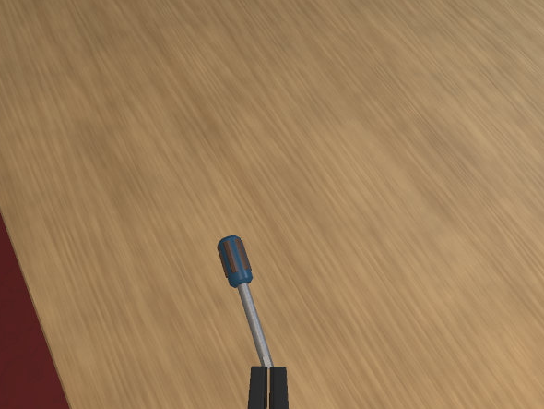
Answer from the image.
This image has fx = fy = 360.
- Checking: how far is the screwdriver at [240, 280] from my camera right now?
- around 304 millimetres
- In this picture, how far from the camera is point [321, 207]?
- around 368 millimetres
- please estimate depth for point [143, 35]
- around 424 millimetres
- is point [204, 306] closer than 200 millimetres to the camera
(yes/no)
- no
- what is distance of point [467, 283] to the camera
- around 358 millimetres
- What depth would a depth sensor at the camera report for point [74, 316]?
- around 292 millimetres
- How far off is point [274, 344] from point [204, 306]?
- around 69 millimetres
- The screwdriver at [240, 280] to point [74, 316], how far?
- around 138 millimetres
